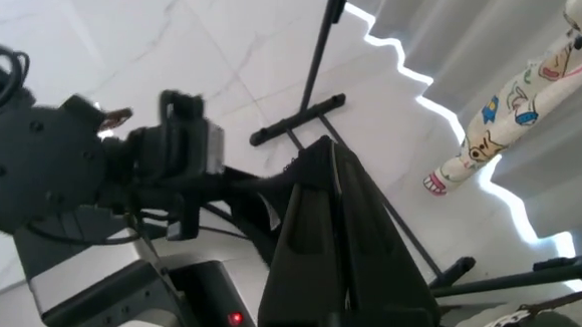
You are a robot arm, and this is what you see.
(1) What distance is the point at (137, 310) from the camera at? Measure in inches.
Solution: 17.6
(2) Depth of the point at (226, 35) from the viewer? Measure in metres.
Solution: 1.287
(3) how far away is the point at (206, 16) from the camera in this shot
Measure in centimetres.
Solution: 130.7
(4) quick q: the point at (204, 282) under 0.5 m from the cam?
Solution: No.
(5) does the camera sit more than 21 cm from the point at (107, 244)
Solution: Yes.
